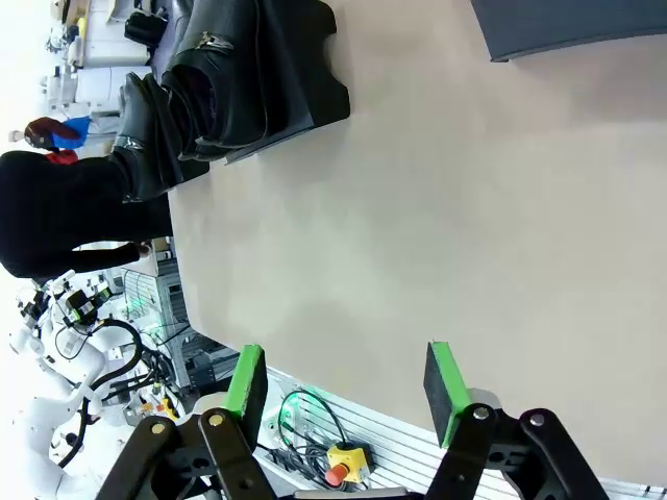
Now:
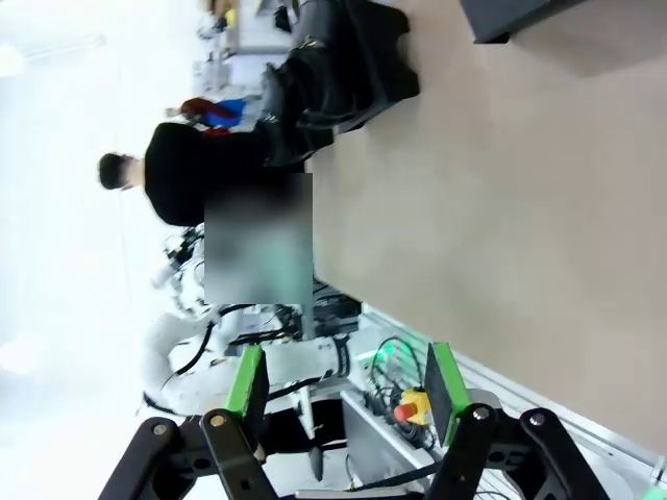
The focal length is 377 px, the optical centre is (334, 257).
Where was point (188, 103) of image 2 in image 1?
[32, 124]
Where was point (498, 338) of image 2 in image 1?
hidden
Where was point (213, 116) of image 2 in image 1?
[56, 137]
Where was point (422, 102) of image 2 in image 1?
[353, 125]
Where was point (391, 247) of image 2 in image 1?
[306, 306]
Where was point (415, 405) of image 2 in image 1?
[346, 465]
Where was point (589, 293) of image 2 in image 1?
[615, 368]
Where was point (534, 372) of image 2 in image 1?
hidden
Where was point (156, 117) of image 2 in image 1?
[1, 141]
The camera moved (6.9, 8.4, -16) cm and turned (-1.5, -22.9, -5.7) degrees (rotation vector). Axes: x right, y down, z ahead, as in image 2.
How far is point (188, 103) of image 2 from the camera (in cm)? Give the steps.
Same point in image 1: (32, 124)
Lens distortion: too large to triangulate
Depth ≈ 394.6 cm
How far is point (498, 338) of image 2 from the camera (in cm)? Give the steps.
Same point in image 1: hidden, so can't triangulate
Depth ≈ 43.7 cm
